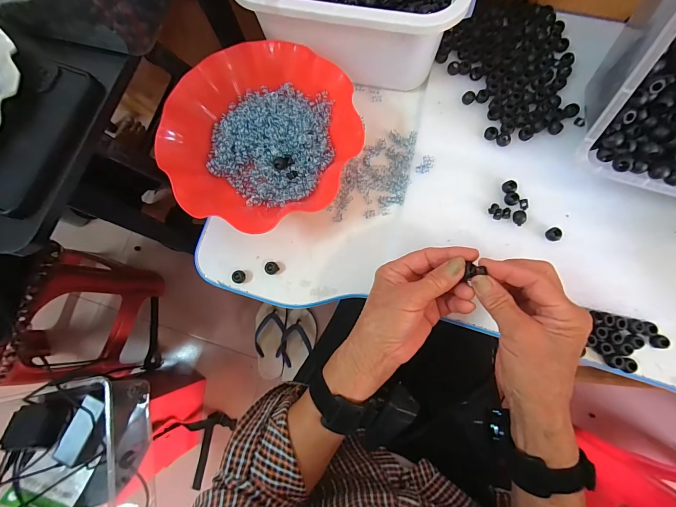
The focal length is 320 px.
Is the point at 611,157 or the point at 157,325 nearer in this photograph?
the point at 611,157

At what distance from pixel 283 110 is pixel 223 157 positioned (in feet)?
0.310

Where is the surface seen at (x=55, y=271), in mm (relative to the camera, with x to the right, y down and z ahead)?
(-618, 39, 700)

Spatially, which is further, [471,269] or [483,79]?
[483,79]

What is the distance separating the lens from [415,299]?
11.05 inches

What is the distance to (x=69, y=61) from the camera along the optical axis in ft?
1.242

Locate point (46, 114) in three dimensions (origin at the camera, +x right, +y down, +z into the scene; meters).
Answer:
(-0.293, -0.140, 0.321)

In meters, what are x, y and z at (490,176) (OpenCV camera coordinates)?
(0.181, -0.092, 0.380)

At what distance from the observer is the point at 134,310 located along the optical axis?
0.976 metres

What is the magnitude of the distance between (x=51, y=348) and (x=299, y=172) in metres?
1.174

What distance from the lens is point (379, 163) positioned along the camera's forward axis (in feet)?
1.323

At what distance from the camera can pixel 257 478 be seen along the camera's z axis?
11.64 inches

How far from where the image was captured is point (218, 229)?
40.2 centimetres

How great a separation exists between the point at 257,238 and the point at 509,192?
0.999ft

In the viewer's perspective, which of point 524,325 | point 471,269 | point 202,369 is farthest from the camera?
point 202,369

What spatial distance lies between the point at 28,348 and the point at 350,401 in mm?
1191

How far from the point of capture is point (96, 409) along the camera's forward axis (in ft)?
2.007

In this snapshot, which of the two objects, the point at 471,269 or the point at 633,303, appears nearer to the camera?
the point at 471,269

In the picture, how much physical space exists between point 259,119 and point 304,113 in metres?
0.058

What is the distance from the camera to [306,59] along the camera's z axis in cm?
37.7

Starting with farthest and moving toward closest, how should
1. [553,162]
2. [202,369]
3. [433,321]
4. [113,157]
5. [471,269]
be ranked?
[202,369]
[113,157]
[553,162]
[433,321]
[471,269]

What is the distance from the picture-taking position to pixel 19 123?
317mm

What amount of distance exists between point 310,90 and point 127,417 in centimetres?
73.5
